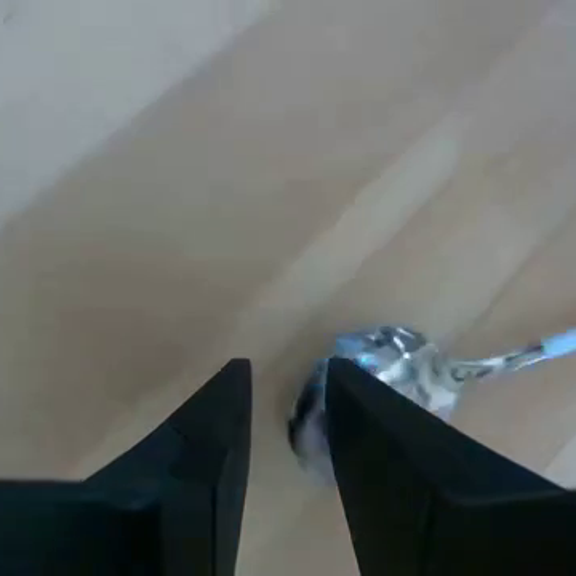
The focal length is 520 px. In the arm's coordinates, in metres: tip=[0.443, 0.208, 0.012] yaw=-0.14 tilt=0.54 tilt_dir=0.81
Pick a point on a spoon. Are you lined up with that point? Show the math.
Spoon: pixel (391, 351)
Spot straight below the gripper: (279, 382)
Gap right in the image: about 0.025 m
Gap up in the image: about 0.007 m
Image right, in the arm's axes = (cos(yaw), sin(yaw)) = (cos(-0.14), sin(-0.14)) = (0.990, -0.140)
Image up, in the arm's axes = (-sin(yaw), cos(yaw)) = (0.140, 0.990)
Move = gap right * image right + gap up * image up = 0.025 * (0.990, -0.140) + 0.007 * (0.140, 0.990) = (0.026, 0.003) m
Target = tip + move = (0.443, 0.208) + (0.026, 0.003) = (0.469, 0.211) m
Distance to move = sqrt(0.026^2 + 0.003^2) = 0.026 m
Lined up (within 0.02 m)? 0.026 >= 0.02, so no
